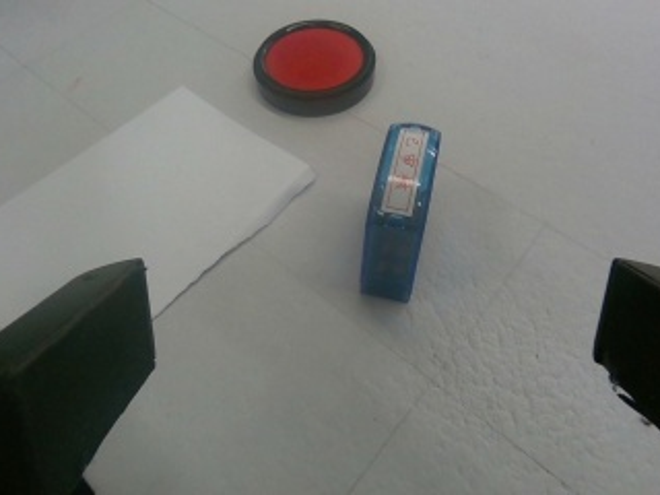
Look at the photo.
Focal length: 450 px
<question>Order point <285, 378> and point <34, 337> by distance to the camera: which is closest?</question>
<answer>point <34, 337></answer>
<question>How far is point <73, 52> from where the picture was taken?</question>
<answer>roughly 0.286 m</answer>
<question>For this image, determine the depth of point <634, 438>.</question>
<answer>roughly 0.159 m</answer>
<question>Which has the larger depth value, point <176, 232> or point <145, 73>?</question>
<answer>point <145, 73></answer>
